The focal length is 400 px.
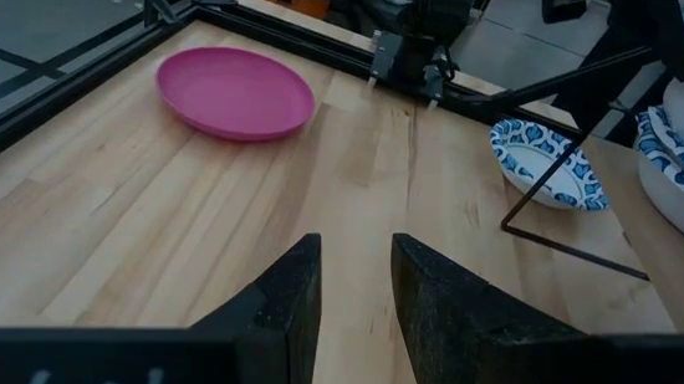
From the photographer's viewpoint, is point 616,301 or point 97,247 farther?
point 616,301

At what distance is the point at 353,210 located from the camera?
1.445 feet

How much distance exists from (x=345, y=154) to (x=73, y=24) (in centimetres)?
229.8

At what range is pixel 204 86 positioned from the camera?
51.4 centimetres

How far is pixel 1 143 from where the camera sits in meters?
0.352

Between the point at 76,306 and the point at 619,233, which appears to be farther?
the point at 619,233

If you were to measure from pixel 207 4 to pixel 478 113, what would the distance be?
493 millimetres

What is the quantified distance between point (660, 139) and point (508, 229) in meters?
0.223

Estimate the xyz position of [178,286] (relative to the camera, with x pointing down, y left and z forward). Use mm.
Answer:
(75, 131, 317)

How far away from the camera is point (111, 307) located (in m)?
0.288

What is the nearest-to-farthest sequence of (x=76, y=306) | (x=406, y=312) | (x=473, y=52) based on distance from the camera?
(x=406, y=312), (x=76, y=306), (x=473, y=52)

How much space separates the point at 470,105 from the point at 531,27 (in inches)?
175.29

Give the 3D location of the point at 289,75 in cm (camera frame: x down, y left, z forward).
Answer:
(-16.6, 7.5, 56.6)

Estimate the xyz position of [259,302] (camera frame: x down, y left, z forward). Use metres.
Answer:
(0.019, 0.014, 0.068)

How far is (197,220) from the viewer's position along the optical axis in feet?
1.203

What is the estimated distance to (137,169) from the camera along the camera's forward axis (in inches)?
15.29

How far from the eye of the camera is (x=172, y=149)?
16.58 inches

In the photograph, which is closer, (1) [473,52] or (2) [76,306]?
(2) [76,306]

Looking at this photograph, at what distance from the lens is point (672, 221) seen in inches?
11.76

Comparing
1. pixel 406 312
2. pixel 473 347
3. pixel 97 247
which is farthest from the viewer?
pixel 97 247

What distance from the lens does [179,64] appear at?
0.506m

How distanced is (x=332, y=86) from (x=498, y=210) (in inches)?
11.91

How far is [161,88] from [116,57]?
0.094 m
